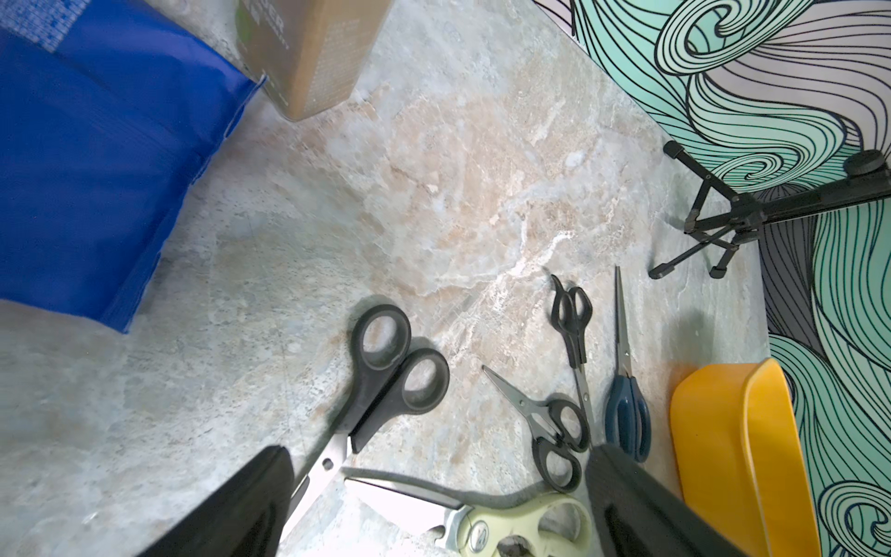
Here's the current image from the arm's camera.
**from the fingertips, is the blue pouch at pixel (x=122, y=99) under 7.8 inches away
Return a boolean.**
True

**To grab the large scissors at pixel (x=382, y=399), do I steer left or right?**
Left

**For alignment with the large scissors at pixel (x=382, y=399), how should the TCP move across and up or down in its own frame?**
1.2 inches to the left; 1.4 inches down

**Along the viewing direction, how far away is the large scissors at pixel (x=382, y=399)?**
6.4 inches

